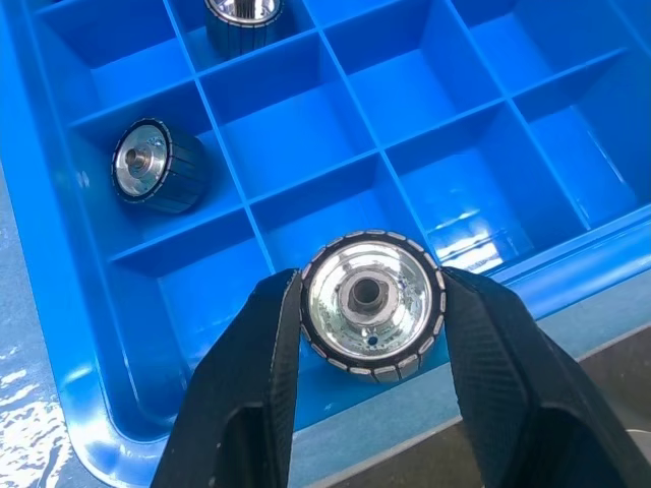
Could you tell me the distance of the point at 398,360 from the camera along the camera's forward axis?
0.102m

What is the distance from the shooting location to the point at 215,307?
15.7cm

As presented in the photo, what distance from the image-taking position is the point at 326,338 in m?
0.107

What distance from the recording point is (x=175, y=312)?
0.157 meters

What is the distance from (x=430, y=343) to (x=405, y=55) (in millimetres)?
138

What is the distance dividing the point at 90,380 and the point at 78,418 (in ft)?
0.034

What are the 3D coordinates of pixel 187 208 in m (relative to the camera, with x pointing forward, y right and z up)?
(0.166, -0.058, 0.016)

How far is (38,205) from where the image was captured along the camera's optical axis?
12.1 centimetres

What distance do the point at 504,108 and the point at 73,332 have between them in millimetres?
159

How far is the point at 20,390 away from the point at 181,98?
132 mm

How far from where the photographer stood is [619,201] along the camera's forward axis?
163 millimetres

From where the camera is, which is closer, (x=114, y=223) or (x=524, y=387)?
(x=524, y=387)

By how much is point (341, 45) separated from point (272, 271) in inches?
3.92

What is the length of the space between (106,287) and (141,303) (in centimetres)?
1.8

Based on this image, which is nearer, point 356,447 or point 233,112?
point 356,447

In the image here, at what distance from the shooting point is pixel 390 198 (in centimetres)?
14.6

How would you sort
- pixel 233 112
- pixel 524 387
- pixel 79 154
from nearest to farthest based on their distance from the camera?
1. pixel 524 387
2. pixel 79 154
3. pixel 233 112

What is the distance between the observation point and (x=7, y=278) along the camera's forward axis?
0.541 ft

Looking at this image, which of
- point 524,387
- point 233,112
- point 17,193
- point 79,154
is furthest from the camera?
point 233,112

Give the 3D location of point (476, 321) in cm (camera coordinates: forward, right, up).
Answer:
(8.3, 3.1, -1.6)

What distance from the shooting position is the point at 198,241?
14.7 cm

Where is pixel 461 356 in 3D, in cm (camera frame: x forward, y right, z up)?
(9.5, 3.2, -2.6)
